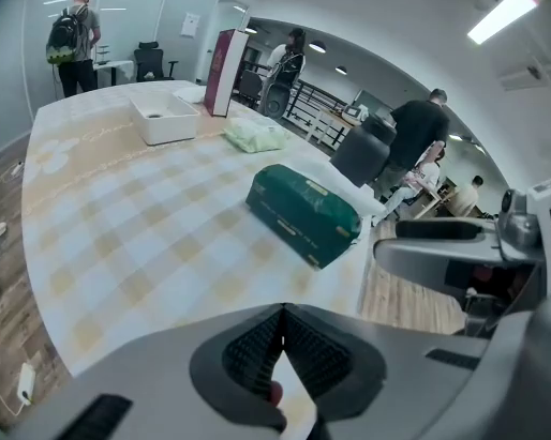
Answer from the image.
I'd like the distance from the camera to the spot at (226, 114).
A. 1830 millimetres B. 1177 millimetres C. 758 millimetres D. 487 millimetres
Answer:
D.
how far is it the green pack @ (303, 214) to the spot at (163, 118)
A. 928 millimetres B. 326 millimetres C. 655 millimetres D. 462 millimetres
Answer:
B.
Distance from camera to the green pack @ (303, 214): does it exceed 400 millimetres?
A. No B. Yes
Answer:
A.
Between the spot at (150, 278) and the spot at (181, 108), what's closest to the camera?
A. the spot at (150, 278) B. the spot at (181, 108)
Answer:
A.
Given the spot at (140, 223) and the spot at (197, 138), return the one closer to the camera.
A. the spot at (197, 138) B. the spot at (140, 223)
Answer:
B.
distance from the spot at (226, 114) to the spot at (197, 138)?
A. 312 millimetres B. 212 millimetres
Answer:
B.
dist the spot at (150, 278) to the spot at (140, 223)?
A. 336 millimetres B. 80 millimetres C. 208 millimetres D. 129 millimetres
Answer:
B.
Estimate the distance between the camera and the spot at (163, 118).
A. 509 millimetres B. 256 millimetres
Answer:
B.
